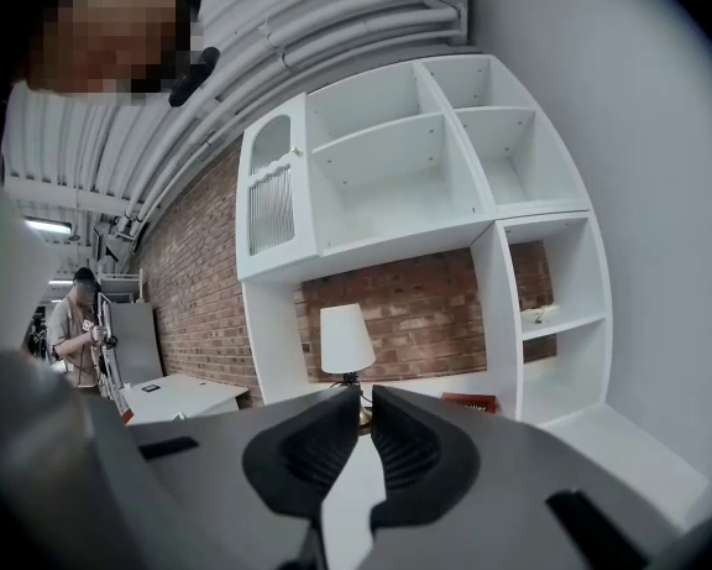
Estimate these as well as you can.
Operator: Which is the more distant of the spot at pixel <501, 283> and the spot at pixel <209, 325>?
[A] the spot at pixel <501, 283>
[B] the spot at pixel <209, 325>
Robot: B
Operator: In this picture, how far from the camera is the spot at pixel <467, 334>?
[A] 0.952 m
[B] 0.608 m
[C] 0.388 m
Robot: B
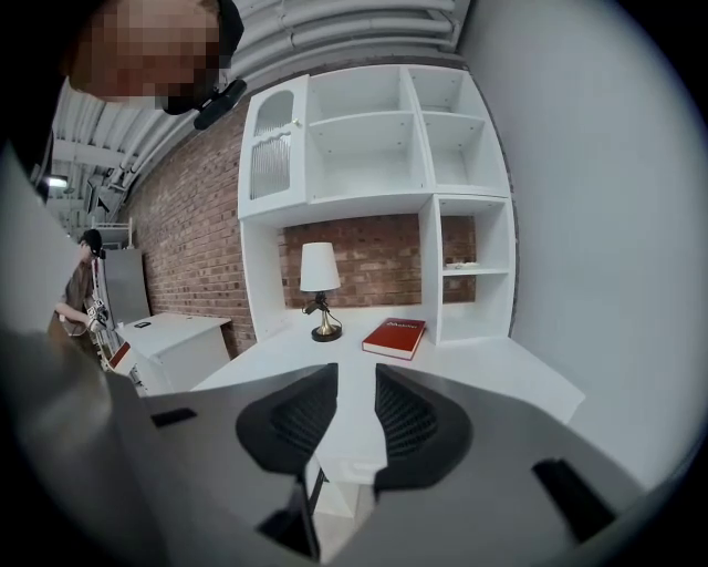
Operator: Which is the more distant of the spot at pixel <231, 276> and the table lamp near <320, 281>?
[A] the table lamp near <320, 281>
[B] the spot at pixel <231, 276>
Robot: B
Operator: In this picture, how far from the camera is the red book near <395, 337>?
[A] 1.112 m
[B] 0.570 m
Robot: B
